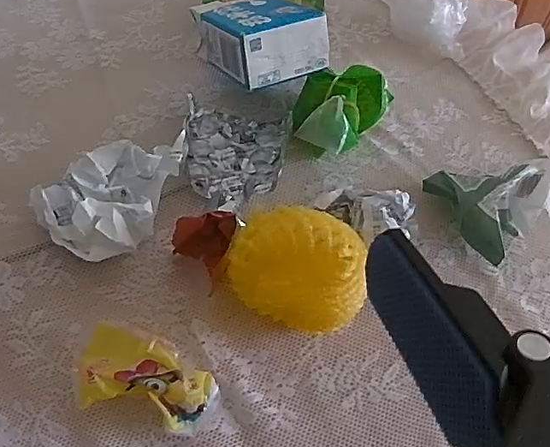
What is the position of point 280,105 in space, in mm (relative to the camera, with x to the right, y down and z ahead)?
(5, -87, 390)

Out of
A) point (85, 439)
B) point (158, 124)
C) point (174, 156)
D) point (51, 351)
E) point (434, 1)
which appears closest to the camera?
point (85, 439)

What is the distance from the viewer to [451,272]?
337 mm

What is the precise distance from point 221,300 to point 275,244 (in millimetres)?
69

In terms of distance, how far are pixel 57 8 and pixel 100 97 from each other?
13.0 cm

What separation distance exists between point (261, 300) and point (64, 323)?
4.53 inches

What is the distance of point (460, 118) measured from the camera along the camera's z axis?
0.40 meters

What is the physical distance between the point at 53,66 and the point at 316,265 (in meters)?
0.28

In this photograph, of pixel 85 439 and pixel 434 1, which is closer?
pixel 85 439

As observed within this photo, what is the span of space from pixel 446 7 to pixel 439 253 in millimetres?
207

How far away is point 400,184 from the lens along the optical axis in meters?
0.37

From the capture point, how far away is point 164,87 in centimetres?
38.7

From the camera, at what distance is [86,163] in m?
0.30

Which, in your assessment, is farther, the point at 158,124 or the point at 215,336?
the point at 158,124

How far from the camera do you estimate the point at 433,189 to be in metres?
0.35

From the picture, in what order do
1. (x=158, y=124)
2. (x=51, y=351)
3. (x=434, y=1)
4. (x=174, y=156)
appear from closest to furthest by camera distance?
(x=51, y=351) → (x=174, y=156) → (x=158, y=124) → (x=434, y=1)

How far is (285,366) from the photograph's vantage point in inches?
11.69

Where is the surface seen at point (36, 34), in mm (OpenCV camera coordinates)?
(-207, -161, 404)

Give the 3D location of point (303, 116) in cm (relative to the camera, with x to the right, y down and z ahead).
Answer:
(2.0, -7.3, 35.9)

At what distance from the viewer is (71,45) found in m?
0.40

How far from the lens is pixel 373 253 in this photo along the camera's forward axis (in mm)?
121

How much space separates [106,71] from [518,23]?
0.70 meters

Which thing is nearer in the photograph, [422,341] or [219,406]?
[422,341]
